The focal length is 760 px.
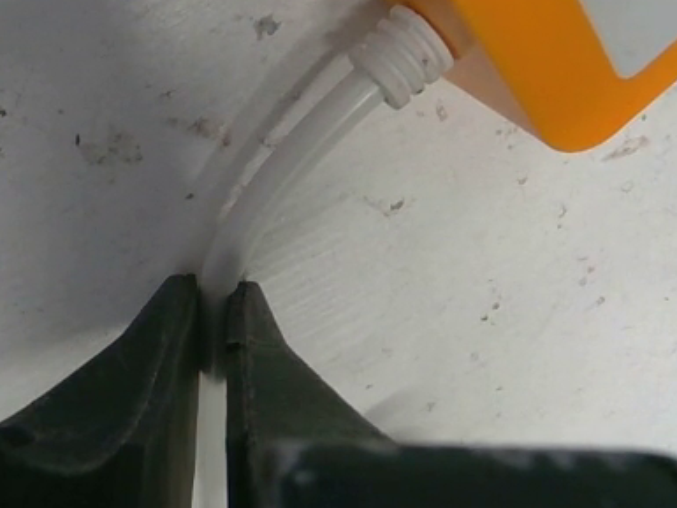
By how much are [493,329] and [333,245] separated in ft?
0.186

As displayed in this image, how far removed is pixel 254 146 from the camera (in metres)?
0.137

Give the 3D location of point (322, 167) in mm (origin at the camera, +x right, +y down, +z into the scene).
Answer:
(-3, -17, 146)

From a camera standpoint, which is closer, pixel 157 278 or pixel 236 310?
pixel 236 310

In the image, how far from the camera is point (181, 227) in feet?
0.461

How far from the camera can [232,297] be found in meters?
0.131

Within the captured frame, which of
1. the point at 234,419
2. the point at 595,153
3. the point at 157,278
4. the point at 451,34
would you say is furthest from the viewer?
the point at 595,153

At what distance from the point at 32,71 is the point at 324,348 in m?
0.091

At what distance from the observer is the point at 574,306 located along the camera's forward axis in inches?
7.96

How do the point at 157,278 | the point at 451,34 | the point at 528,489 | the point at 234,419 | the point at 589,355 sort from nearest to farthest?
the point at 528,489
the point at 234,419
the point at 451,34
the point at 157,278
the point at 589,355

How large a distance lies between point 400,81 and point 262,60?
23mm

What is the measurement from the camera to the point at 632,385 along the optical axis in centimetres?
23.6

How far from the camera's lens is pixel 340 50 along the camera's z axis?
13.2 centimetres

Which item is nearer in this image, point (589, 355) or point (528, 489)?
point (528, 489)

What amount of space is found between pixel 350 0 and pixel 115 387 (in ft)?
0.250

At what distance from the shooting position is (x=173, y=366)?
9.7 centimetres

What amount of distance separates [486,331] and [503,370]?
0.017m

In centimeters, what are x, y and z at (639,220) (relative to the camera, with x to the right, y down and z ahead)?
(7.1, -0.8, 19.2)

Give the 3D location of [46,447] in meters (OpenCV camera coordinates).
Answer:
(-0.027, 0.018, 0.069)

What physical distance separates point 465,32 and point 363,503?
0.277 ft

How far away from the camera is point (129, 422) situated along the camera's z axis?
7.8cm

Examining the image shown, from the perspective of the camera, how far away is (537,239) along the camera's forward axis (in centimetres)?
18.2

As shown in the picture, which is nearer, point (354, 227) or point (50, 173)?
point (50, 173)
